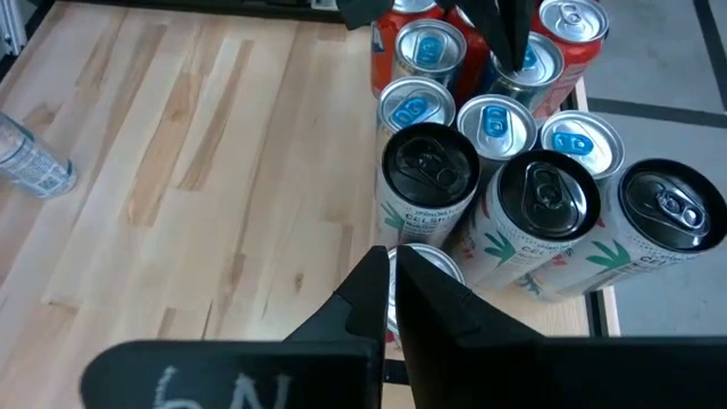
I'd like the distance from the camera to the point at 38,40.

Estimated at 52 centimeters.

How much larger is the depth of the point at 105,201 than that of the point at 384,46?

by 9 centimeters

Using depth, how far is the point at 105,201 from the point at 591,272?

They're about 48 centimeters apart.

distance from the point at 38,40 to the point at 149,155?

Estimated: 28 centimeters.

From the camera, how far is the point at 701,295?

Approximately 118 centimeters.

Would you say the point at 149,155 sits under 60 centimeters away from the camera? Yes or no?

Yes.

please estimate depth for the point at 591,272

The point at 591,272 sits about 23 centimeters away.

